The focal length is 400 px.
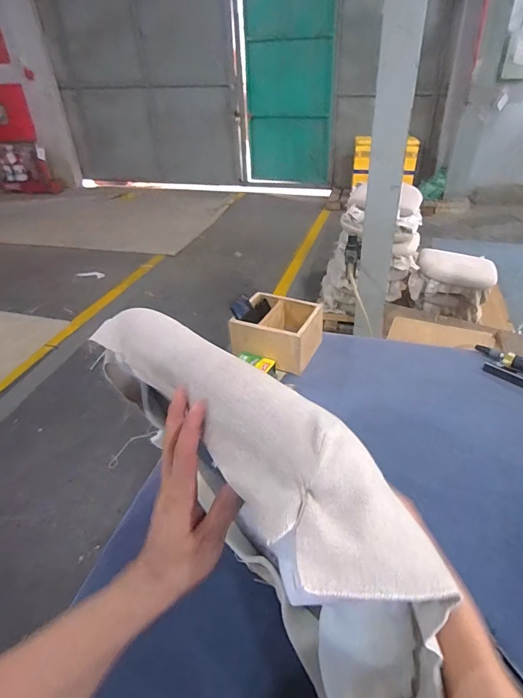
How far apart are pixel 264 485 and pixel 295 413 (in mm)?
59

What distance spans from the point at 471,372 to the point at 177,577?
39.12 inches

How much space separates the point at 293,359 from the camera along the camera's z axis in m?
1.10

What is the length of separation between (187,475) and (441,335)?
6.478 ft

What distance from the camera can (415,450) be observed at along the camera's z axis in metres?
0.89

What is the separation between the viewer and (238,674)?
603 mm

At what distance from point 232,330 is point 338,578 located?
914 mm

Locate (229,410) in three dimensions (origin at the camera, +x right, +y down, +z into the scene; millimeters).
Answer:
(-27, 54, 358)

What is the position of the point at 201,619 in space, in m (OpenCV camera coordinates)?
(-0.096, 0.437, 0.675)

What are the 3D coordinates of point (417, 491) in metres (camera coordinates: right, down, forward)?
(0.321, 0.291, 0.825)

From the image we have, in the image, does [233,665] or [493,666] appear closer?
[493,666]

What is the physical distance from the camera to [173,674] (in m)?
0.64

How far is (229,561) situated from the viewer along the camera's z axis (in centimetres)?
71.4

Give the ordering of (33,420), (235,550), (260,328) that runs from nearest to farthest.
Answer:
1. (235,550)
2. (260,328)
3. (33,420)

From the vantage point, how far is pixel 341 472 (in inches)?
11.30

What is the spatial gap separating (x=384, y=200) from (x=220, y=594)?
135.1cm

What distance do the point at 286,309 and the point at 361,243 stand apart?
1.856 ft

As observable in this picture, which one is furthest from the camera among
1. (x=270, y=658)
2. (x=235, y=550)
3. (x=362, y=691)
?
(x=235, y=550)

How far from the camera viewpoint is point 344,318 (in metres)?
2.53

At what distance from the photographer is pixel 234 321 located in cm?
112.0

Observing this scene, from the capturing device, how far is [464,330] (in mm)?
2125

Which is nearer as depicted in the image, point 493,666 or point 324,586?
point 324,586

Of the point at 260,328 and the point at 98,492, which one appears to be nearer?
the point at 260,328
